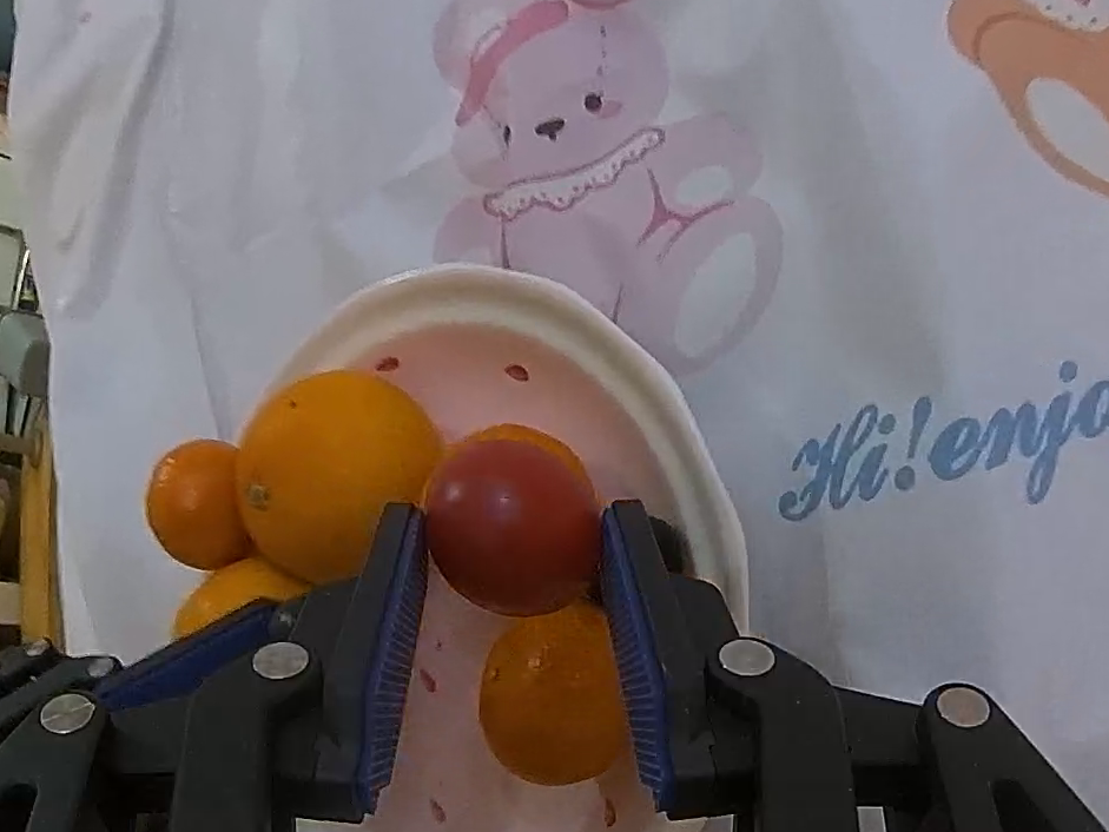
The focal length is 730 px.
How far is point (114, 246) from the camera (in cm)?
33.5
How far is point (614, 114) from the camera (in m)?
0.195
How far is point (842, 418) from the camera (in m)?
0.140
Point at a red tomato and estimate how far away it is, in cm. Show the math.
Position in the image: (513, 521)
Edge pixels: (513, 438), (513, 614)
Size in the image = 614 - 438 = 176 px
Actual size ≈ 3.0 cm
Distance = focal length * actual size / size in the image = 730 * 3.0 / 176 = 12.4 cm
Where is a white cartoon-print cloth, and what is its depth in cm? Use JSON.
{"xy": [1016, 127], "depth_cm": 12.2}
